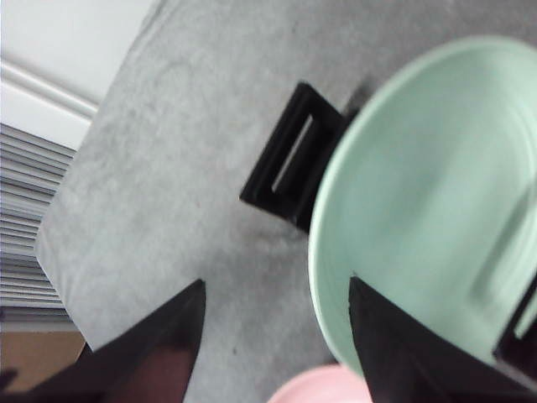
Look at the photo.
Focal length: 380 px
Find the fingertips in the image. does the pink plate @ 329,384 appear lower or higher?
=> In the image, the pink plate @ 329,384 appears lower than the fingertips.
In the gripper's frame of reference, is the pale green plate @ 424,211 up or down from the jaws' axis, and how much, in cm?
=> Shift 2.2cm down.
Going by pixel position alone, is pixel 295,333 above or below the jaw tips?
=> In the picture, pixel 295,333 is below the jaw tips.
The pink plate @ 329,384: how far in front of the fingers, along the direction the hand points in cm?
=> Something like 13.5cm.
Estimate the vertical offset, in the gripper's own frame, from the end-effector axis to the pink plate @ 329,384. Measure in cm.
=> A correction of 18.5cm down.
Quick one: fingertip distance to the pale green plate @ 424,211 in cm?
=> It's 15.3cm.
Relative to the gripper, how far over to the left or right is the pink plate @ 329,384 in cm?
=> Around 4.4cm to the right.
